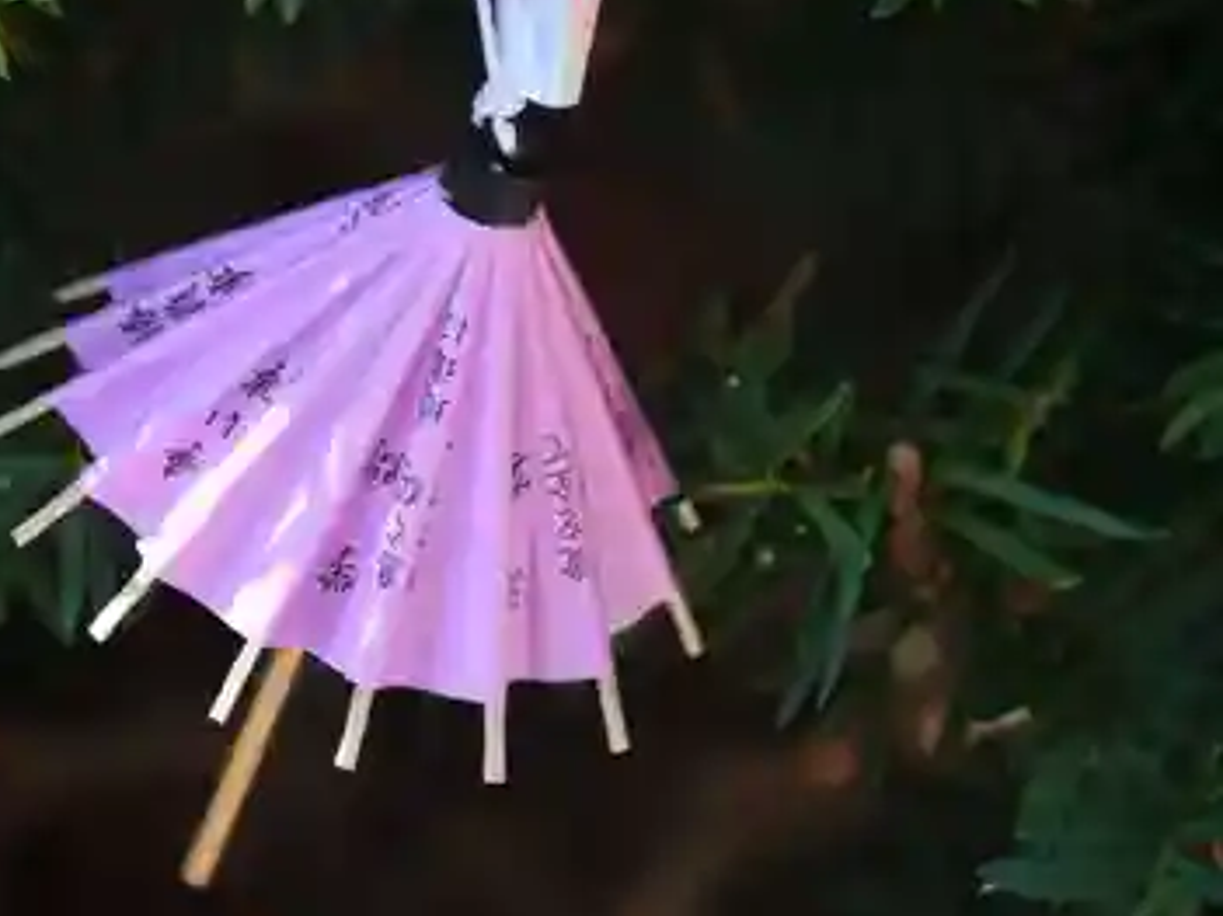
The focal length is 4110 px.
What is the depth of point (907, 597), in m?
0.431
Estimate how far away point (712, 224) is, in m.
0.466
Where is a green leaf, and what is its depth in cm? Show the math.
Location: (1040, 503)
Endpoints: (935, 471), (1162, 534)
Size in pixels = sqrt((1162 - 935)**2 + (534 - 471)**2) = 236 px
Physical size ~ 2.4 cm
Distance from the camera = focal length * physical size / size in pixels = 4110 * 2.4 / 236 = 41.8 cm
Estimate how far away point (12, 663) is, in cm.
49.0
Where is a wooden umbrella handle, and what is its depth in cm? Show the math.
Location: (242, 771)
Endpoints: (189, 886), (290, 653)
Size in pixels = sqrt((290 - 189)**2 + (886 - 653)**2) = 254 px
Physical size ~ 2.7 cm
Distance from the camera = focal length * physical size / size in pixels = 4110 * 2.7 / 254 = 43.7 cm
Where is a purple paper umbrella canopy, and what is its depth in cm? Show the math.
Location: (378, 451)
Endpoints: (36, 339), (684, 604)
Size in pixels = sqrt((684 - 36)**2 + (604 - 339)**2) = 700 px
Physical size ~ 6.9 cm
Distance from the camera = focal length * physical size / size in pixels = 4110 * 6.9 / 700 = 40.5 cm
